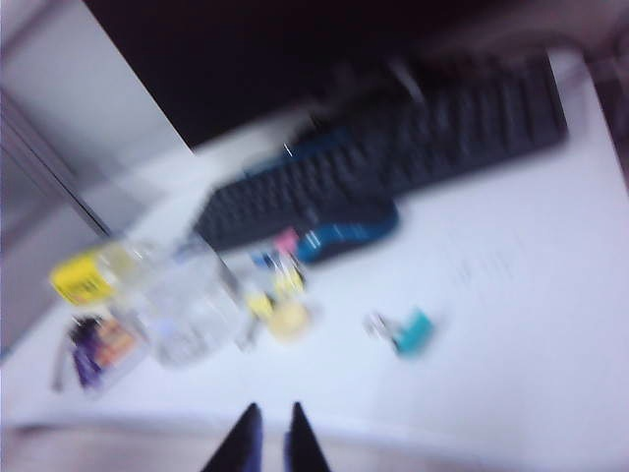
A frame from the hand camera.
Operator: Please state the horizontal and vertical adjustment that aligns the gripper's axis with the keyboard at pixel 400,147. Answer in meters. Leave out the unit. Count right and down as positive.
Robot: 0.08, 0.07
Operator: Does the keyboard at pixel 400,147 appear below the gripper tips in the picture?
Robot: no
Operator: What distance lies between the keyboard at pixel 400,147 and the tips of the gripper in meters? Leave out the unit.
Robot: 0.37
